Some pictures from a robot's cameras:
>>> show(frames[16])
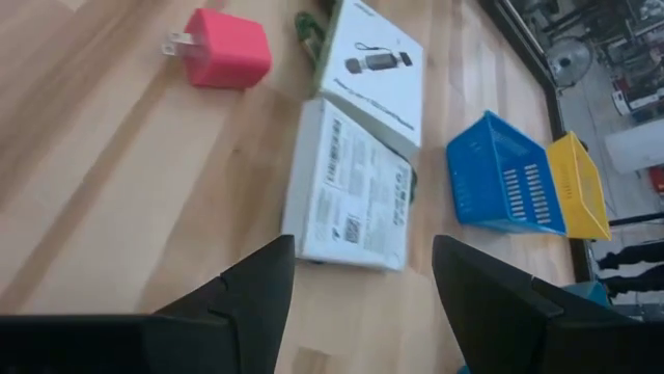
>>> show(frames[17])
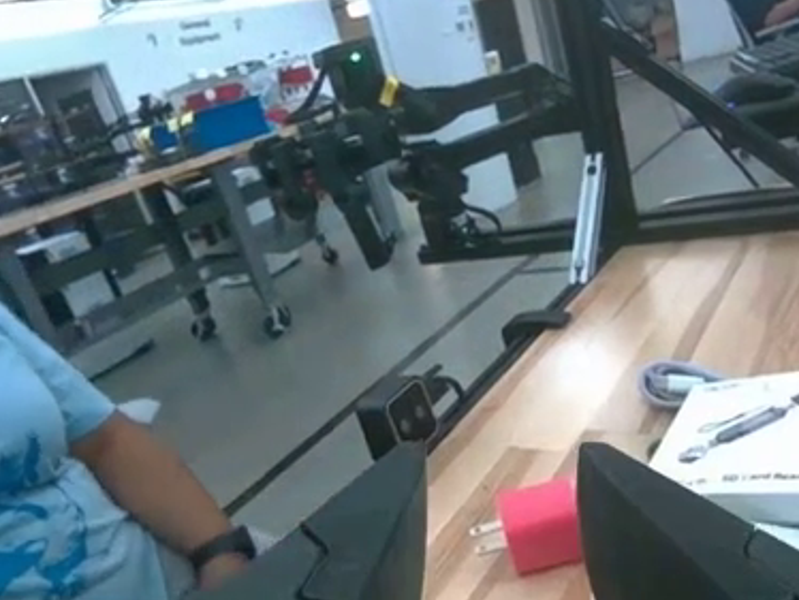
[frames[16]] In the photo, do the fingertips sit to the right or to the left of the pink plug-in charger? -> right
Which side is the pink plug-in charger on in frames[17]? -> right
